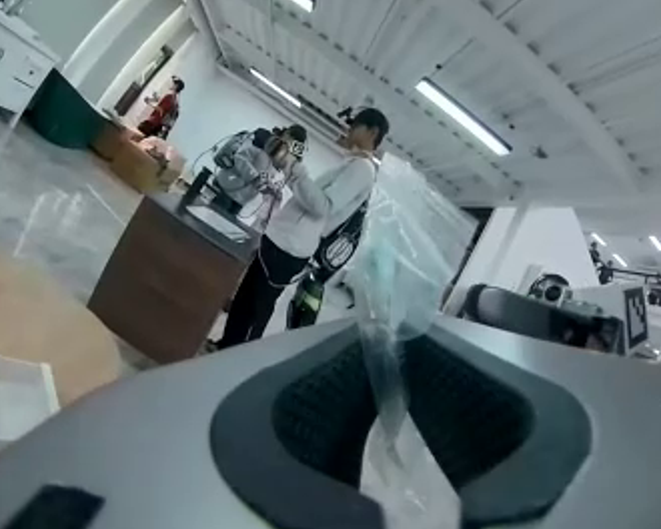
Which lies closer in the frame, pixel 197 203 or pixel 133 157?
pixel 197 203

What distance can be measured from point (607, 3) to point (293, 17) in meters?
3.43

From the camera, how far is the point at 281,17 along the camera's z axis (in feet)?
9.69

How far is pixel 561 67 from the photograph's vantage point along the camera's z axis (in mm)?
1500

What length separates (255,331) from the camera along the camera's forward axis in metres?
1.67

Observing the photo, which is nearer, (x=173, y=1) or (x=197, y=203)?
(x=197, y=203)

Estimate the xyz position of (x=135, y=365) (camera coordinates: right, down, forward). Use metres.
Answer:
(-0.923, 0.516, 1.407)

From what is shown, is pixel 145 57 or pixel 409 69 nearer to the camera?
pixel 409 69

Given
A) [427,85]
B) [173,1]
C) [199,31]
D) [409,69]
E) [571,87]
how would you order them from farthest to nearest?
[199,31]
[173,1]
[409,69]
[427,85]
[571,87]

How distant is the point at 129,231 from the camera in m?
1.11

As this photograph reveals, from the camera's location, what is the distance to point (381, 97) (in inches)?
132.61

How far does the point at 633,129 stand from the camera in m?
1.54

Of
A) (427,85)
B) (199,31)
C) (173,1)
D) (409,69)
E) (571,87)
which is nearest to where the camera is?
(571,87)

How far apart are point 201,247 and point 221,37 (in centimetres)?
466.0

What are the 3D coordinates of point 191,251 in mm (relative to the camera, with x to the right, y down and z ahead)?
(-522, -31, 1139)

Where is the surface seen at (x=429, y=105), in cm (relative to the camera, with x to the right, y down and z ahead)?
(119.6, -193.4, 320.7)

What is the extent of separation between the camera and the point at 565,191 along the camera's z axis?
2902 mm

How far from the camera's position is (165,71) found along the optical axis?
4.07 metres

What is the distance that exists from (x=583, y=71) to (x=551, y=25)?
47.3cm

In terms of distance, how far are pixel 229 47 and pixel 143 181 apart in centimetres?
260.4

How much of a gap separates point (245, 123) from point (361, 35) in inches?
106.27

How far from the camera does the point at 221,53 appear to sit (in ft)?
13.91

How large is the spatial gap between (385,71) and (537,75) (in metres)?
1.96
